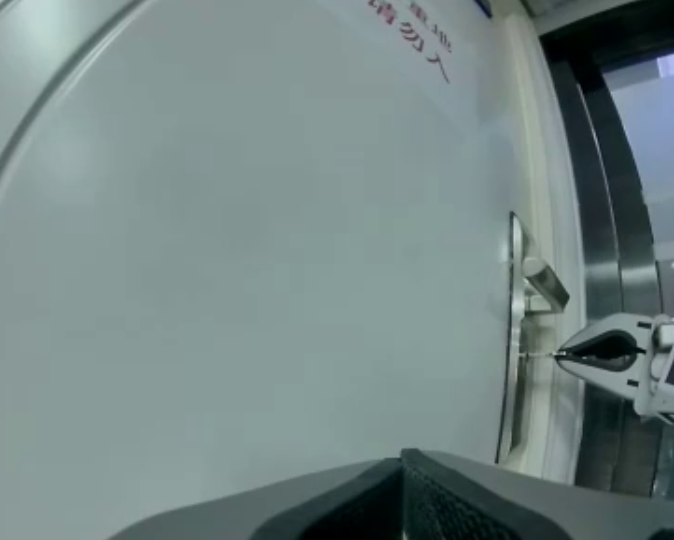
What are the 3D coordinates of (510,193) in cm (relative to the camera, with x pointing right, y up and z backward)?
(24.8, 12.2, -36.3)

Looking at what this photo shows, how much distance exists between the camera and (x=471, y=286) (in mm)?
263

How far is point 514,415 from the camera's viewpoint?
0.27m

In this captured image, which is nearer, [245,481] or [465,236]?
[245,481]

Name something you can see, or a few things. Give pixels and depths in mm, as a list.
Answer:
- plate (510,348): 289 mm

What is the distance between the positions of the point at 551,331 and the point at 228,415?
1.354 feet

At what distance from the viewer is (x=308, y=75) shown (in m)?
0.19

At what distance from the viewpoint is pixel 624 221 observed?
553 mm

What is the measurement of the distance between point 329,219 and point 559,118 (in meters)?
0.67

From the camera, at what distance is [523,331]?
12.03 inches

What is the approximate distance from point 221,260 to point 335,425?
0.11m

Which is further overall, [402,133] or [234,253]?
[402,133]

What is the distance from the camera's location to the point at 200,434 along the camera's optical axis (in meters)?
0.12

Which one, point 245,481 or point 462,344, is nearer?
point 245,481

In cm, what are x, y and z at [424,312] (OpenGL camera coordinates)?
(7.0, -3.4, -21.5)

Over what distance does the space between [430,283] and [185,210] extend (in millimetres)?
180

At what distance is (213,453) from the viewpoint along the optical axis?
11.5 cm

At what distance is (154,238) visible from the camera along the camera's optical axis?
0.409ft
